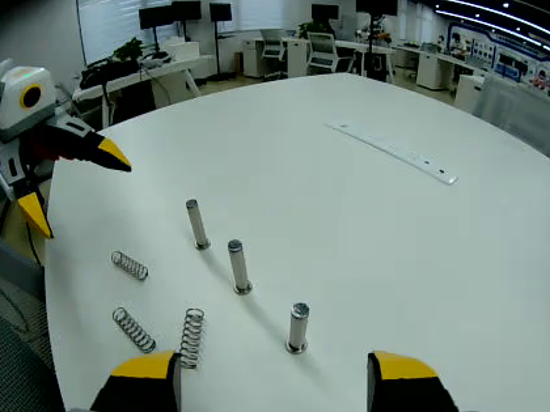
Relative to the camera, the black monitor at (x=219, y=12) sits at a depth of three hundred fifty-nine centimetres.
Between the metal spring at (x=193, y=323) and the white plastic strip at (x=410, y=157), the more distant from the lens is the white plastic strip.
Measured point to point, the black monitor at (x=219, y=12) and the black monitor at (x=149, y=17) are one hundred twenty-four centimetres apart.
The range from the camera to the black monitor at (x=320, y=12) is four hundred thirty-five centimetres.
